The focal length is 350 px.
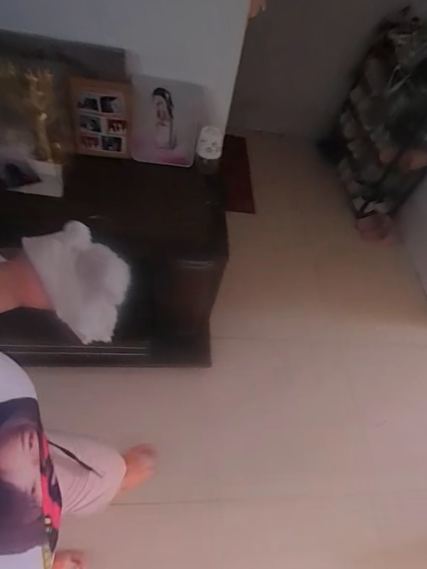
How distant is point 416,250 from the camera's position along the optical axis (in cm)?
206.7

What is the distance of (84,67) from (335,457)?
1.522m

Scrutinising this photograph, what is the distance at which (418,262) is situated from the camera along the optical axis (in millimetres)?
2090

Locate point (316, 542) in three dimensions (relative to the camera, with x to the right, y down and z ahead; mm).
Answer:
(331, 827, 1112)

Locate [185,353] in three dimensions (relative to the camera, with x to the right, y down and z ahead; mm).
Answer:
(-104, 249, 1263)

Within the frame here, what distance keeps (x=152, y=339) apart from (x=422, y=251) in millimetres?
1696

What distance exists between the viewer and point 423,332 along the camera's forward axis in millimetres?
1650

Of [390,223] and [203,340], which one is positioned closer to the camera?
[203,340]

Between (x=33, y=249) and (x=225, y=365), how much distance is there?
1101 millimetres

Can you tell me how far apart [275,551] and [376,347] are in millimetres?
899

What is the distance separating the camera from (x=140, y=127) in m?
1.059

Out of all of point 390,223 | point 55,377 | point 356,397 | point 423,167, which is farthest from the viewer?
point 390,223

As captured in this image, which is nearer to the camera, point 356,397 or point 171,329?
point 171,329

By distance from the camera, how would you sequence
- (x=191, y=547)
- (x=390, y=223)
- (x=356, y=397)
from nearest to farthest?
(x=191, y=547)
(x=356, y=397)
(x=390, y=223)

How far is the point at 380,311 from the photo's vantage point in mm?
2310

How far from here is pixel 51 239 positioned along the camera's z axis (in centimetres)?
47.0

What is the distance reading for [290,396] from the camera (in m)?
1.415

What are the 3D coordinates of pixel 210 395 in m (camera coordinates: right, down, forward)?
(-0.011, 0.441, 1.384)

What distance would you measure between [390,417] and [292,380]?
1.422 feet

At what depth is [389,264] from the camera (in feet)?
7.188

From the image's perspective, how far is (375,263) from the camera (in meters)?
2.246

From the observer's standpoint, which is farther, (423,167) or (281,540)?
(423,167)

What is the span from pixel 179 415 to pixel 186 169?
2.936 feet
